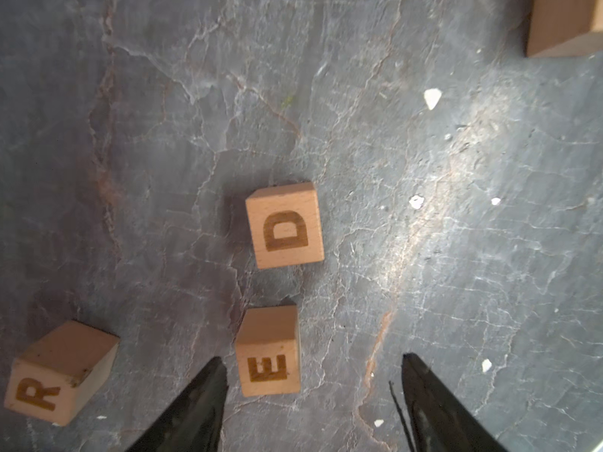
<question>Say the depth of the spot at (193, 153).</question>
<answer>0.131 m from the camera.</answer>
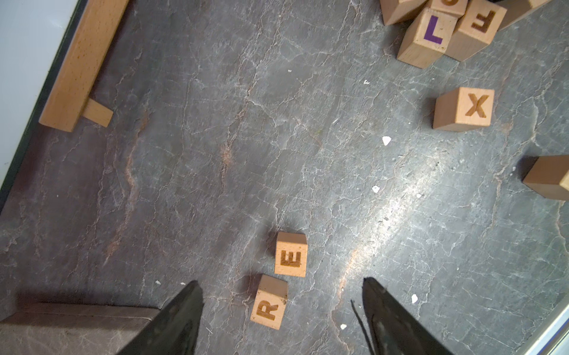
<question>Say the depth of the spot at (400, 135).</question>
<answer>0.209 m from the camera.</answer>
